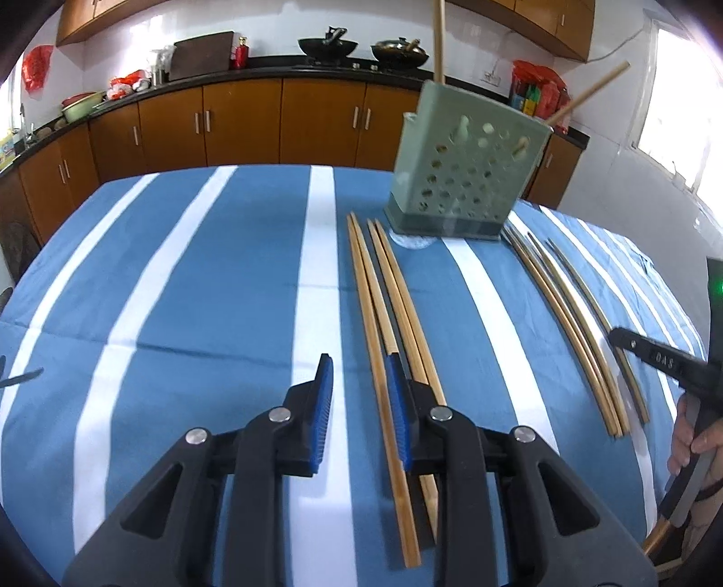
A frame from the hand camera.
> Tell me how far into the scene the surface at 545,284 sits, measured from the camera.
9.1 in
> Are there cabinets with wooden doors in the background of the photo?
Yes, there are cabinets with wooden doors in the background.
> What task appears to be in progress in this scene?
Sorting or picking up thin sticks
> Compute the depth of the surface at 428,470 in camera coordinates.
2.5 in
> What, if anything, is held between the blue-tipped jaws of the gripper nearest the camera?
Nothing; the jaws are open
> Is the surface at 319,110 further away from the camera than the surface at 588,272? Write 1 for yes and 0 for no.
1
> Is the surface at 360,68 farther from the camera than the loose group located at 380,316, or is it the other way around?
the surface at 360,68
